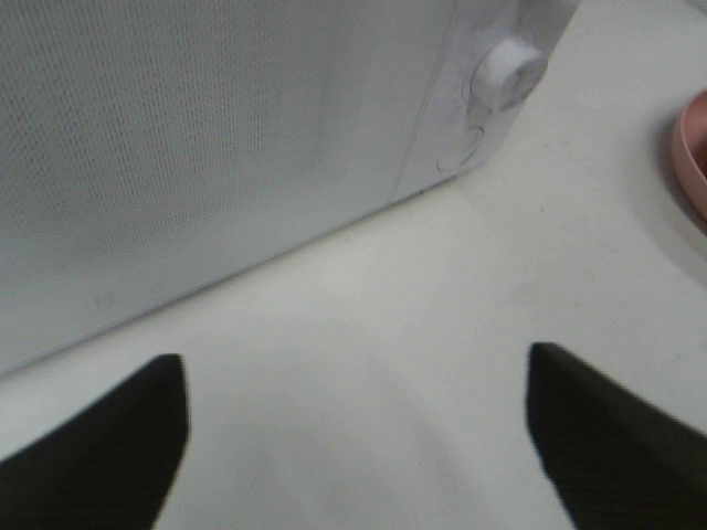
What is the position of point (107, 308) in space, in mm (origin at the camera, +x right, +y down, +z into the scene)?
(-111, 31, 249)

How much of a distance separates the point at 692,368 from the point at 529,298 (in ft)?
0.32

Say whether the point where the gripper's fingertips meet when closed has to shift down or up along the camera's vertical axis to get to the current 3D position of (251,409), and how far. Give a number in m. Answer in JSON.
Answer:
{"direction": "down", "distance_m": 0.050}

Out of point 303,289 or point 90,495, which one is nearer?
point 90,495

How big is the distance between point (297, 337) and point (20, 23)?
0.19 m

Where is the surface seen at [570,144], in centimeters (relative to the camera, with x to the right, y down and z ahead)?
(16.6, -7.3, 41.5)

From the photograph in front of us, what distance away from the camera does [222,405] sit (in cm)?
26.3

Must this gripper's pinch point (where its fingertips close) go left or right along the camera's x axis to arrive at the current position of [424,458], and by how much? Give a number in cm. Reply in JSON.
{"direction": "right", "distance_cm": 3.5}

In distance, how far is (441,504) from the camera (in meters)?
0.26

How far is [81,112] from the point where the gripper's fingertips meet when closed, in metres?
0.12

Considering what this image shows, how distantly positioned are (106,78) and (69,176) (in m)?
0.04

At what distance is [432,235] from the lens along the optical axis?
0.34 m

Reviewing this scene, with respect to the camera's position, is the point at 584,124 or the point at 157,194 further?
the point at 584,124

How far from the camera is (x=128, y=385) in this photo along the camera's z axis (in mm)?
101

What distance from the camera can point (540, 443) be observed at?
0.11 meters

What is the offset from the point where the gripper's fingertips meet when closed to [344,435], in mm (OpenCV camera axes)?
(-4, 63, 144)

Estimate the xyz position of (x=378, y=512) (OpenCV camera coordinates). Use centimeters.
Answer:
(1.2, 12.3, 24.9)

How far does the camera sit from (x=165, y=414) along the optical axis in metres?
0.11

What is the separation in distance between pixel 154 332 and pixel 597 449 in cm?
23.4

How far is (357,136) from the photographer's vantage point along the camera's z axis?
0.25 m

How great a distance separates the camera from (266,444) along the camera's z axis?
256 millimetres

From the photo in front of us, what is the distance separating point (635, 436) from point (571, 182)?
337 mm

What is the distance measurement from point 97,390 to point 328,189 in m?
0.14

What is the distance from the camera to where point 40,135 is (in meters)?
0.16

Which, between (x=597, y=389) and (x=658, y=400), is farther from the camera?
(x=658, y=400)

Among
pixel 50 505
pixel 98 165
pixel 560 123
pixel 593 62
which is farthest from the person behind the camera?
pixel 593 62

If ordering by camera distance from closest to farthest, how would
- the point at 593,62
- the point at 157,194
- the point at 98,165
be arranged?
the point at 98,165, the point at 157,194, the point at 593,62
